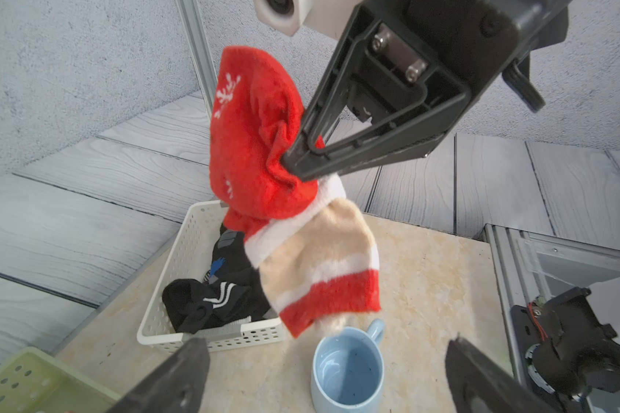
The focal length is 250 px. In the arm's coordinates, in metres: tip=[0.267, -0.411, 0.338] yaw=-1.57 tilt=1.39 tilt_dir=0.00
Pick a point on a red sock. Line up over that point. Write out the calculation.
Red sock: pixel (252, 144)
Going straight down, the gripper lands: below the image
Gap right in the image ≈ -0.029 m
Gap up in the image ≈ 0.061 m
Image right, in the arm's axes = (cos(yaw), sin(yaw)) = (cos(-1.57), sin(-1.57)) = (0.001, -1.000)
Image up, in the arm's axes = (-sin(yaw), cos(yaw)) = (1.000, 0.001)
Move = gap right × image right + gap up × image up = -0.029 × (0.001, -1.000) + 0.061 × (1.000, 0.001) = (0.061, 0.029) m
New position = tip + move = (0.267, -0.411) + (0.061, 0.029) = (0.328, -0.382) m
Distance to move = √(0.061² + 0.029²) = 0.068 m
Already lined up (within 0.02 m)? 0.068 ≥ 0.02, so no
